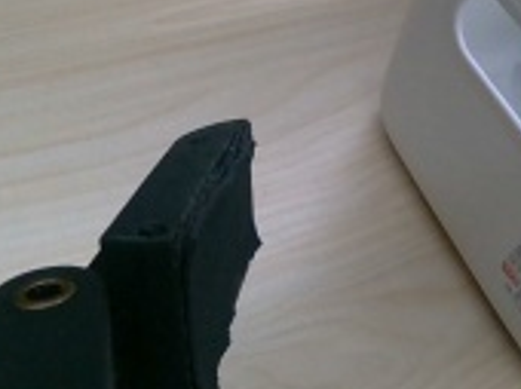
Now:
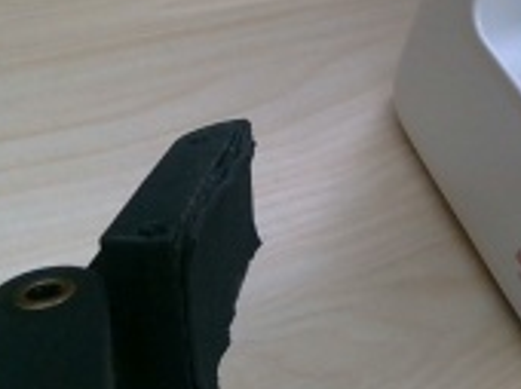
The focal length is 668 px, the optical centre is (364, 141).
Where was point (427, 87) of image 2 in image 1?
[413, 100]
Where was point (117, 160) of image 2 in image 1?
[107, 176]
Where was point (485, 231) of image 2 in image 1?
[472, 242]
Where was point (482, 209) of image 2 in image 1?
[468, 221]
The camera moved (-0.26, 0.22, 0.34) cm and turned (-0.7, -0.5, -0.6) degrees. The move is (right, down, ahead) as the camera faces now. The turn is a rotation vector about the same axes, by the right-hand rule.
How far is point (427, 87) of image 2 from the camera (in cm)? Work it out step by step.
Match in image 1: (413, 100)
Lens distortion: small
Without the rotation = (413, 100) rotated by (0.7, 0.5, 0.6) degrees = (419, 92)
Shift in x = 419 - 427 = -8 px, too small to triangulate
Depth: about 25.9 cm
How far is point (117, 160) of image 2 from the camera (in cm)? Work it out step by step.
Match in image 1: (107, 176)
Lens distortion: small
Without the rotation = (107, 176) rotated by (0.7, 0.5, 0.6) degrees = (113, 165)
Shift in y = 165 - 160 = 5 px, too small to triangulate
Depth: about 25.9 cm
